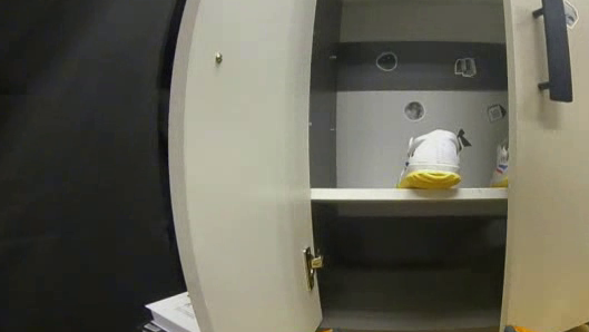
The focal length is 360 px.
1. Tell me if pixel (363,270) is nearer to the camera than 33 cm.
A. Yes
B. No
B. No
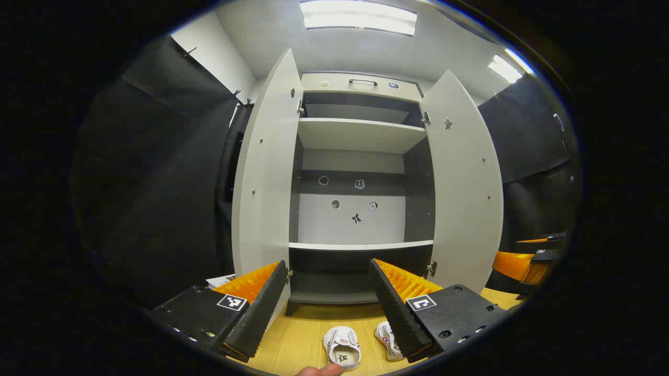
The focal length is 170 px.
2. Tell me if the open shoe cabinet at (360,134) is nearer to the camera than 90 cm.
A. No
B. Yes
B. Yes
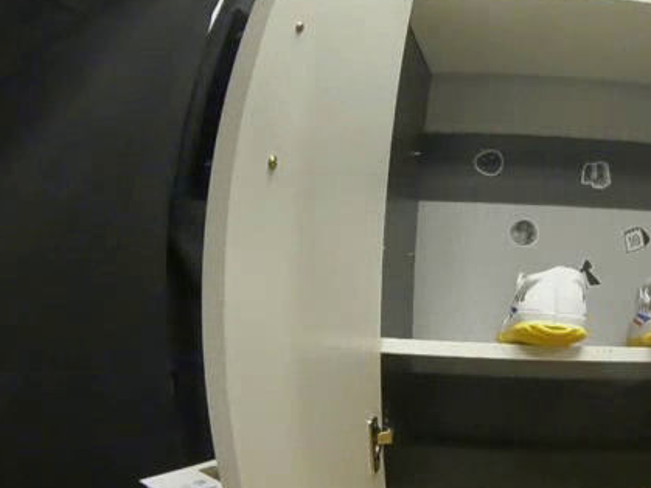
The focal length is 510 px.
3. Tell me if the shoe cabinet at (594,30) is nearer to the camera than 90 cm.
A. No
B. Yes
B. Yes
